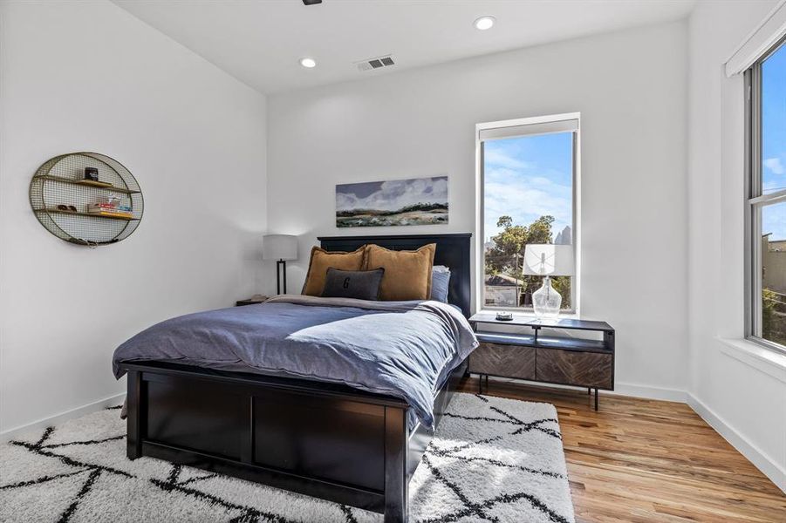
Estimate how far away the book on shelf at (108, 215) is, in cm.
274.1
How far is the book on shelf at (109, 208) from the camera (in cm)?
263.9
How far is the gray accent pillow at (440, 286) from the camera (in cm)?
328.5
